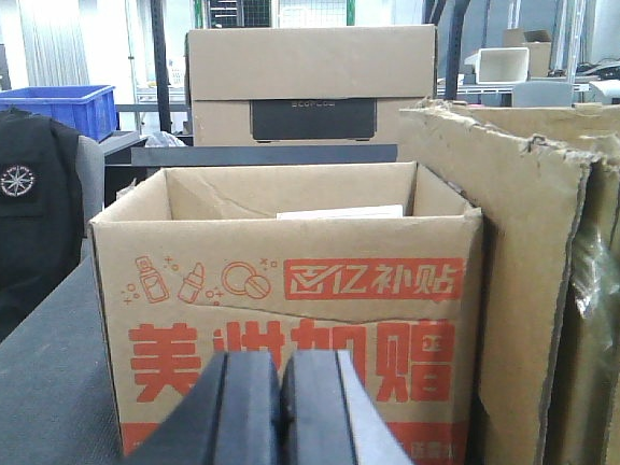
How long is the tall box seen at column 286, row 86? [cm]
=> 48.7cm.
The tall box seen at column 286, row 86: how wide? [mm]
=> 216mm.
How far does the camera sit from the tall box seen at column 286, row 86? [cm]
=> 102.9cm.
